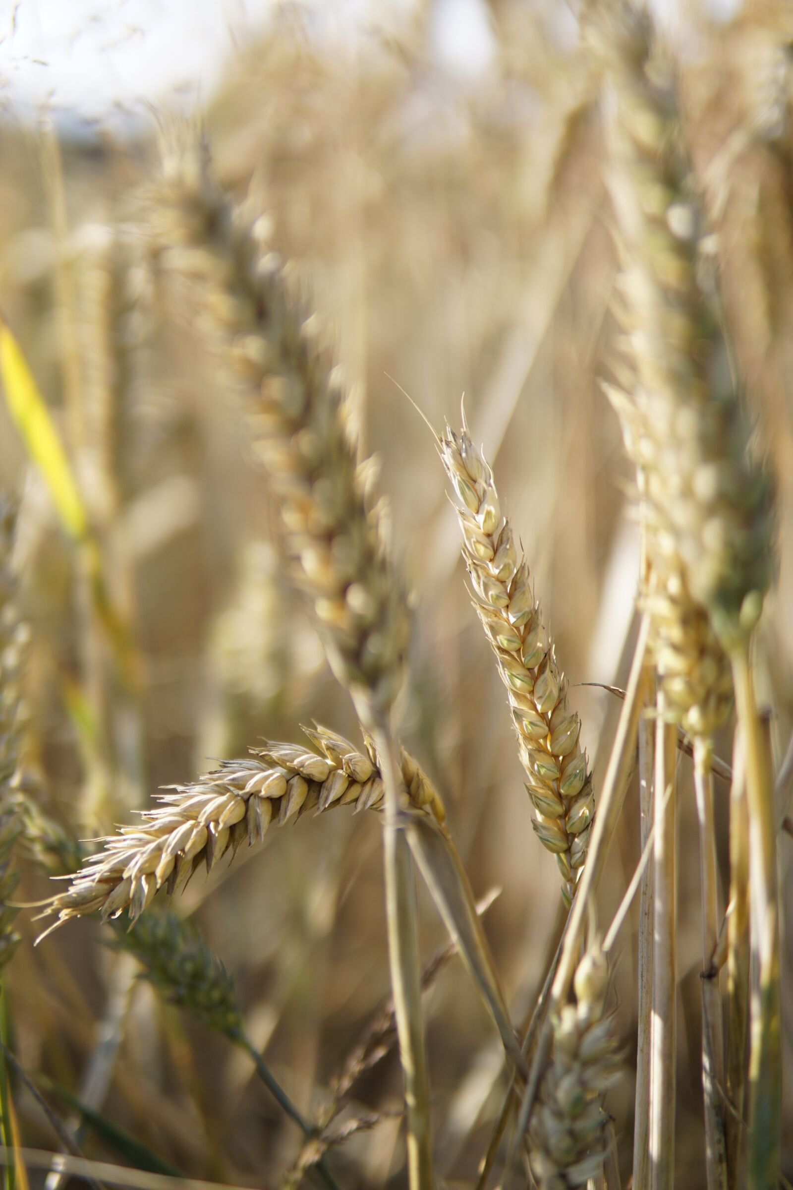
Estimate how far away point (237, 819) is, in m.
0.315
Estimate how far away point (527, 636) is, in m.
0.321
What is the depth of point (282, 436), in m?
0.278
